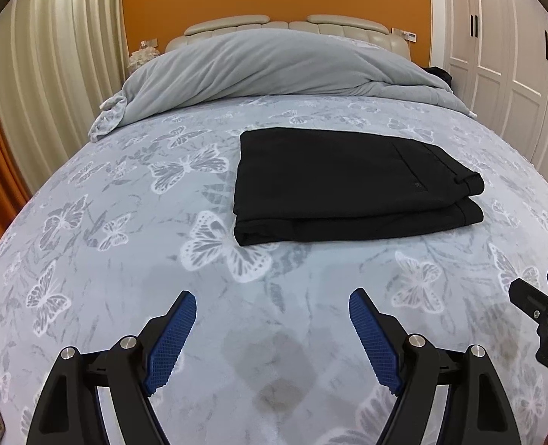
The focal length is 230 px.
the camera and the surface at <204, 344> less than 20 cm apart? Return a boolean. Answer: true
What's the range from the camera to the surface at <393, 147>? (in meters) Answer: 0.315 m
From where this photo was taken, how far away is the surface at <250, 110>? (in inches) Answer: 24.7 in
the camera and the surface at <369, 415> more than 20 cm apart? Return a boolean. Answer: false
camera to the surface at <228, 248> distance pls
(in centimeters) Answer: 23.8 cm
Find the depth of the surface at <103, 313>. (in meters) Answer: 0.178 m
